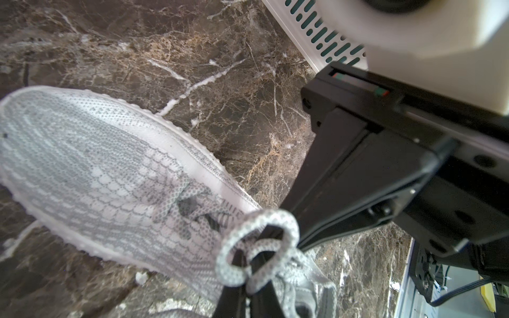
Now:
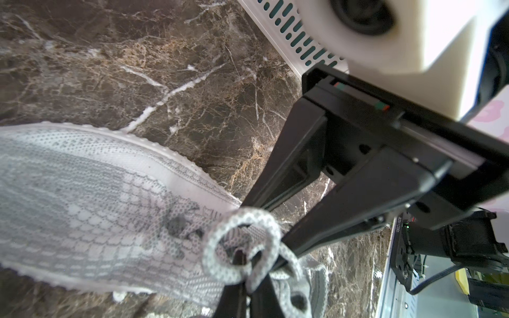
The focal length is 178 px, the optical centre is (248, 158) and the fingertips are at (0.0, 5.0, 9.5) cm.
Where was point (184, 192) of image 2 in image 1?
[199, 177]
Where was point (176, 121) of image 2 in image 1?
[197, 114]
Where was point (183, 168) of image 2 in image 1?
[201, 155]
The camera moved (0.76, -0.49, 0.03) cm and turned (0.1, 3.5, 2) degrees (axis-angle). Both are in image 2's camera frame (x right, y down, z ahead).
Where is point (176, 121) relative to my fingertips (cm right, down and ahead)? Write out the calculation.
In image 1: (197, 114)
Lens distortion: small
Without the rotation = (197, 114) rotated by (-0.1, -3.5, -2) degrees = (183, 115)
Disparity in x = 183 - 176 = 7 px, too small to triangulate
Estimated depth: about 17.3 cm
Right of the camera: about -7.0 cm
Down from the camera: about -3.3 cm
From the fingertips = (right, down, depth) - fingertips = (-7.0, -3.3, 17.3) - (0.0, 5.0, 9.5) = (-7.0, -8.3, 7.8) cm
Between the fingers? no
